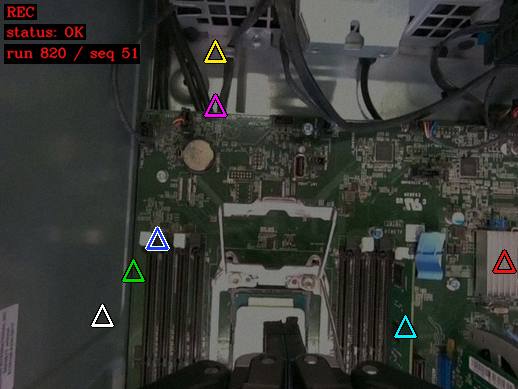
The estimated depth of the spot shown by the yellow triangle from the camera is 25 cm.
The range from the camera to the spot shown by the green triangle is 22 cm.
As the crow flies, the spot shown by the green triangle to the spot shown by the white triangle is 4 cm.
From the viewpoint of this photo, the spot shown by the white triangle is 18 cm away.
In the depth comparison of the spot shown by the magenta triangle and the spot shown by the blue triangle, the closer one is the spot shown by the blue triangle.
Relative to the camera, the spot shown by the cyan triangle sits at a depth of 19 cm.
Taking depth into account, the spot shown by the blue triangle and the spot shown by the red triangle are 22 cm apart.
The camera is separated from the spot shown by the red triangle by 21 cm.
